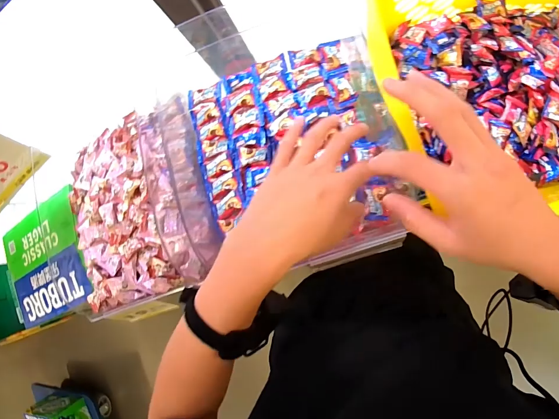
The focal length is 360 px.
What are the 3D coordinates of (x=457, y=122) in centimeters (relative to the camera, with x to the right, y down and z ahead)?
(10.9, -5.7, 20.2)

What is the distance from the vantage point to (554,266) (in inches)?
7.80

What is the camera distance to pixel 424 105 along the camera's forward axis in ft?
0.688

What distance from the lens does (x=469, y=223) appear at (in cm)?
20.2

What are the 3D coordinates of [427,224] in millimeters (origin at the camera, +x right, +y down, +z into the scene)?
(103, 11, 237)

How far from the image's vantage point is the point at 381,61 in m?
0.265

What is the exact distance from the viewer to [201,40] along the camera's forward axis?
50.9cm

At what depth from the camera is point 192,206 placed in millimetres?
479

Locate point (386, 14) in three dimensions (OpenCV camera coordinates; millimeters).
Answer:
(118, -244, 386)

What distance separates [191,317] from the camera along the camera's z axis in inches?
12.16

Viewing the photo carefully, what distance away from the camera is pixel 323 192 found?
0.976ft

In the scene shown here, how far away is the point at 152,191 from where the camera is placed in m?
0.486
